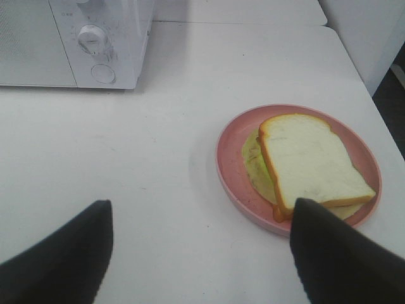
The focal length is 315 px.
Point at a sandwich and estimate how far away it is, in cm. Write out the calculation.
Position in the image: (313, 161)
Endpoints: (263, 197), (343, 144)
Size in the image = sqrt((343 - 263)**2 + (197 - 144)**2) = 96 px
Real size ~ 12.4 cm
Distance from the camera = focal length * real size / size in the image = 315 * 12.4 / 96 = 40.7 cm
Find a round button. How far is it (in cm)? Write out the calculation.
Position in the image: (102, 74)
Endpoints: (91, 74), (114, 74)
Size in the image = 114 - 91 = 23 px
Real size ~ 3.5 cm
Distance from the camera = focal length * real size / size in the image = 315 * 3.5 / 23 = 47.9 cm
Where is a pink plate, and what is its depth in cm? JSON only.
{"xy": [231, 174], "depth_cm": 41.6}
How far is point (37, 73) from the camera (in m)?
0.490
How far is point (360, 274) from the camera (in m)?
0.076
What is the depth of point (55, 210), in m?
0.388
